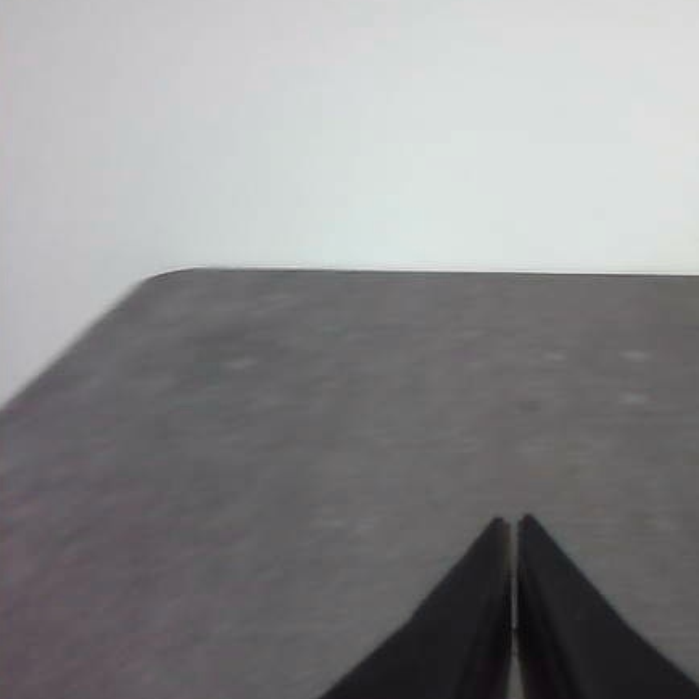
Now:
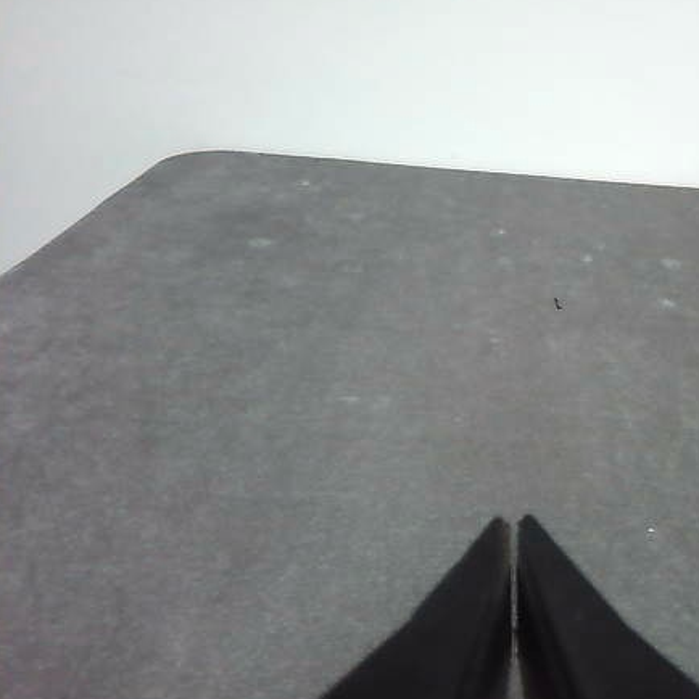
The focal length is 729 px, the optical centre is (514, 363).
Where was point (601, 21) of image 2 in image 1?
[554, 131]
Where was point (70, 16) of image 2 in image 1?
[47, 154]
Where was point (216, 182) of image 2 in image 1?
[195, 302]
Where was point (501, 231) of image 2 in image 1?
[472, 333]
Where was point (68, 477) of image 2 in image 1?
[61, 630]
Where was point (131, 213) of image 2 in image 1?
[112, 341]
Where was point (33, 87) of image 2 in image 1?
[12, 221]
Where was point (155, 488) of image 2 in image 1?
[146, 636]
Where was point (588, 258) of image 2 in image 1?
[556, 356]
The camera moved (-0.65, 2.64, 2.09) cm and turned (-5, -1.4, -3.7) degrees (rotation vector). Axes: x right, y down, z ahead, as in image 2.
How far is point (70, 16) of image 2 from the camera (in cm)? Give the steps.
Match in image 1: (47, 154)
Lens distortion: small
Corrected for the turn = (47, 154) rotated by (5, 1.4, 3.7) degrees = (74, 57)
Parallax in y = 57 − 16 = 41 px
Pixels from centre = 57 − 363 = -306 px
Depth = (focal length × move down − pixels from centre × move ahead) ÷ parallax = (729 × 2.64 − (-306) × 2.09) ÷ 41 = (1924.56 − (-639.54)) ÷ 41 = 2564.1 ÷ 41 = 62.5 cm
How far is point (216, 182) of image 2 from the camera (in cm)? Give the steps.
Match in image 1: (195, 302)
Lens distortion: small
Corrected for the turn = (195, 302) rotated by (5, 1.4, 3.7) degrees = (219, 218)
Parallax in y = 218 − 182 = 36 px
Pixels from centre = 218 − 363 = -145 px
Depth = (focal length × move down − pixels from centre × move ahead) ÷ parallax = (729 × 2.64 − (-145) × 2.09) ÷ 36 = (1924.56 − (-303.05)) ÷ 36 = 2227.61 ÷ 36 = 61.9 cm
